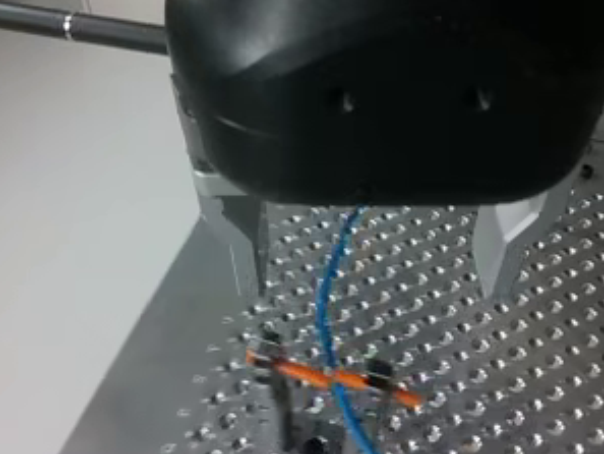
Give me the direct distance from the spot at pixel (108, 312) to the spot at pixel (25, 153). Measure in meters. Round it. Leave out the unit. 0.58
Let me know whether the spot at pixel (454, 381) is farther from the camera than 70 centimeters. No.
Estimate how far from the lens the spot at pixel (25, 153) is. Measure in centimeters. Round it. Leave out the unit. 161
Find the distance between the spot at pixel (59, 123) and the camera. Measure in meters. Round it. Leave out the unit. 1.70
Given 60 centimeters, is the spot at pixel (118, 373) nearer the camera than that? Yes.
